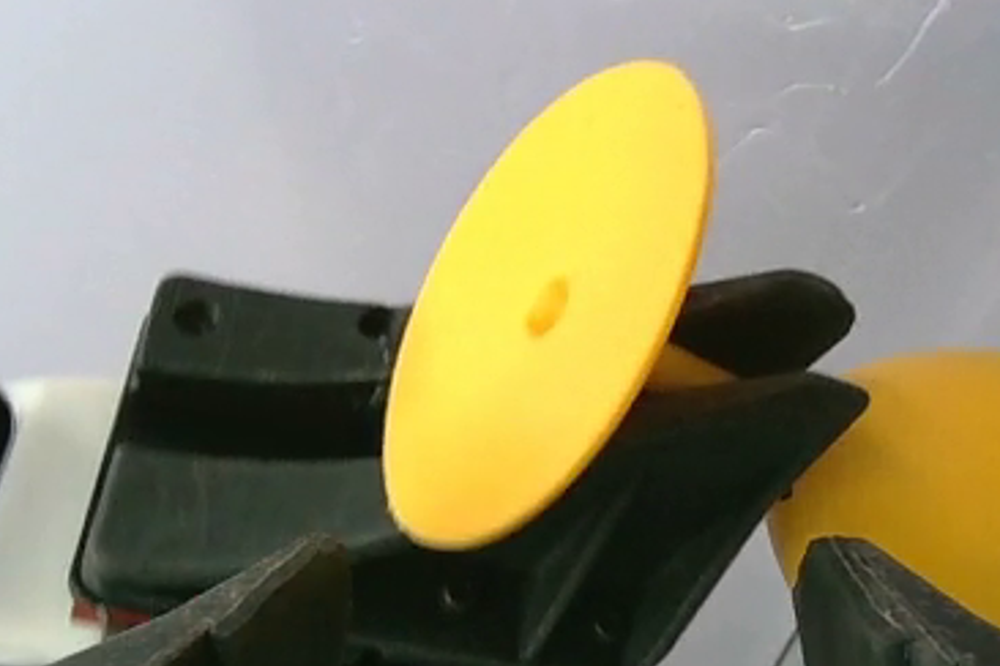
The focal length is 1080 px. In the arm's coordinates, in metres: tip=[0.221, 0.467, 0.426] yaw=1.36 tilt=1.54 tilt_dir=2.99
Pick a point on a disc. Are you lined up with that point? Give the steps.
Disc: at (561, 274)
Going straight down, the gripper lands at: (574, 554)
Error right in the picture: about 0.016 m
Error up in the picture: about 0.034 m
Picture right, in the arm's axes = (cos(yaw), sin(yaw)) = (cos(1.36), sin(1.36)) = (0.209, 0.978)
Picture up, in the arm's axes = (-sin(yaw), cos(yaw)) = (-0.978, 0.209)
Move = error right * picture right + error up * picture up = 0.016 * (0.209, 0.978) + 0.034 * (-0.978, 0.209) = (-0.030, 0.023) m
Goal = tip + move = (0.221, 0.467) + (-0.030, 0.023) = (0.191, 0.490) m
Distance to move = sqrt((-0.030)^2 + 0.023^2) = 0.038 m
Lined up (within 0.02 m)? 0.038 >= 0.02, so no
